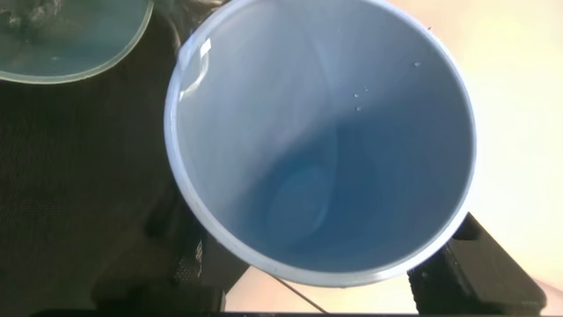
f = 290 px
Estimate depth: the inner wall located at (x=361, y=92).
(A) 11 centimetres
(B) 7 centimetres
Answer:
(A)
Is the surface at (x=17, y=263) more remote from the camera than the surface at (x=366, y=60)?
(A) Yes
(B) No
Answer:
(A)
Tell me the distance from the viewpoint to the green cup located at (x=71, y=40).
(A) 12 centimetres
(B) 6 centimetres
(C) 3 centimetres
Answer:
(A)
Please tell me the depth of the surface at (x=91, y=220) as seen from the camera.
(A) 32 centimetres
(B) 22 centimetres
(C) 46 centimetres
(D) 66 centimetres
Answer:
(B)
